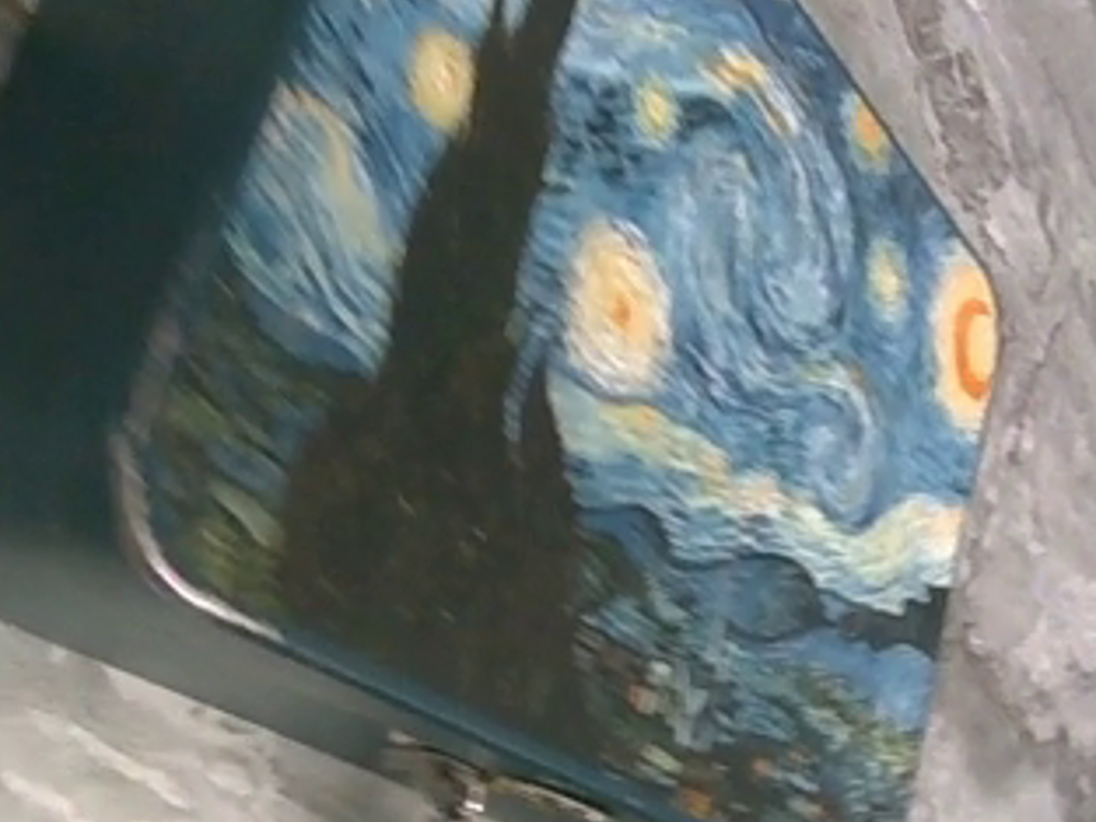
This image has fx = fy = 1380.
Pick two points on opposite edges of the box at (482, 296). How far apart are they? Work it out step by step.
Physical span ~ 18.0 cm
Endpoints: (5, 91), (967, 505)
Span in pixels = sqrt((967 - 5)**2 + (505 - 91)**2) = 1047 px
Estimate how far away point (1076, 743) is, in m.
0.525
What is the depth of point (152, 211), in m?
0.143
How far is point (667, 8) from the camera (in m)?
0.189
